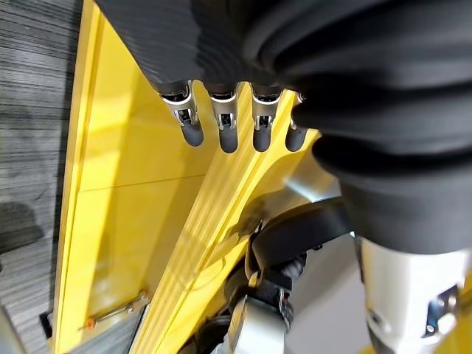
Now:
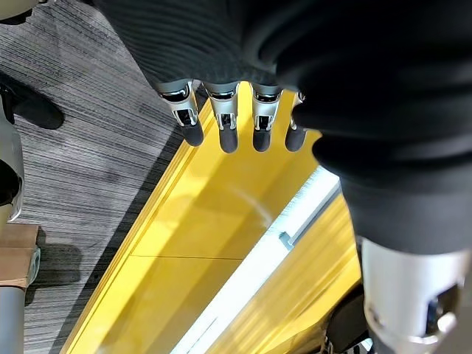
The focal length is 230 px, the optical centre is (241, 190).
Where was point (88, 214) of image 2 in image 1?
[12, 162]
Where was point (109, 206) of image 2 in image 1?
[34, 148]
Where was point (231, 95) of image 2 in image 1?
on the gripper
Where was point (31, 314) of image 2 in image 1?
[9, 280]
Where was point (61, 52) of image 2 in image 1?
out of view
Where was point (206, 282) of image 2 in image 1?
[180, 203]
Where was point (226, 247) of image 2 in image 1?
[189, 164]
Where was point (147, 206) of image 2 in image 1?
[70, 131]
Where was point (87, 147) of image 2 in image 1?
out of view
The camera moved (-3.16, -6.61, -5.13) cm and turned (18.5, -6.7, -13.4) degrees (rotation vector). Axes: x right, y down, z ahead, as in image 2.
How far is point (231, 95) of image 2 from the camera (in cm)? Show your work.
In image 1: it moves with the camera, so can't triangulate
Estimated depth ≈ 13.7 cm
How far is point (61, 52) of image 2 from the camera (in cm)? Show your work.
In image 1: out of view, so can't triangulate
Estimated depth ≈ 50.4 cm
